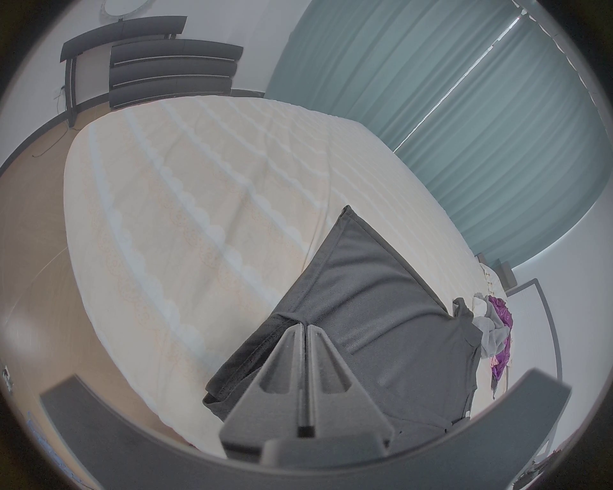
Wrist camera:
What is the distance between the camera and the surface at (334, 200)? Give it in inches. 11.2
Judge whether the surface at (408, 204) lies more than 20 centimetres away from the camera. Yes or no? yes
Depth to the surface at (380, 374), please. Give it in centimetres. 15.5
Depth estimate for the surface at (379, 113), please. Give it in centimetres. 112.3
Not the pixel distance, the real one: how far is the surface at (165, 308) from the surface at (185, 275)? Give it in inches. 1.3
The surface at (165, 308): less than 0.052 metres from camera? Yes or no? no
